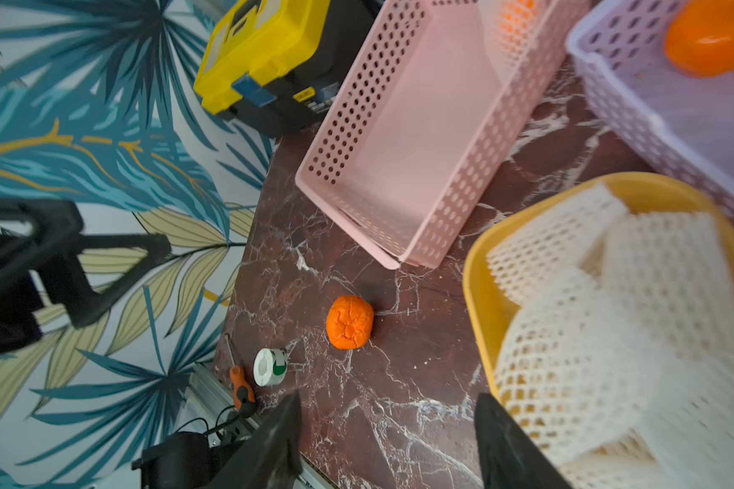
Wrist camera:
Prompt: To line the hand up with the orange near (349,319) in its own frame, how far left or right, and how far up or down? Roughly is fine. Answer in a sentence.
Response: The in-plane displacement from the gripper axis to the orange near (349,319) amounts to 5 cm to the left and 14 cm down.

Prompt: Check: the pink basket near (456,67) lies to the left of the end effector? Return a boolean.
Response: False

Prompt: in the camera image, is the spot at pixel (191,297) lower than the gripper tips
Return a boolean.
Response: False.

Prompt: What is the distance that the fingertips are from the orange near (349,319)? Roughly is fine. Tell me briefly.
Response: approx 26 cm

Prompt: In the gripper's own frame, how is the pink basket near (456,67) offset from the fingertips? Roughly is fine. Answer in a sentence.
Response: Go 10 cm to the right, 12 cm up and 40 cm forward.

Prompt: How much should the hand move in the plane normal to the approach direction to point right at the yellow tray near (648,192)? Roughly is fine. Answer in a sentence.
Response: The sideways and vertical offset from the gripper's axis to the yellow tray near (648,192) is 18 cm to the right and 3 cm up.

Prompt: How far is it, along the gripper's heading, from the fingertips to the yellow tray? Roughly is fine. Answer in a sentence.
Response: I'd say 13 cm.

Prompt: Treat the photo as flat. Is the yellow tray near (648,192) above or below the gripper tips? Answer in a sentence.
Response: The yellow tray near (648,192) appears above the gripper tips in the photo.

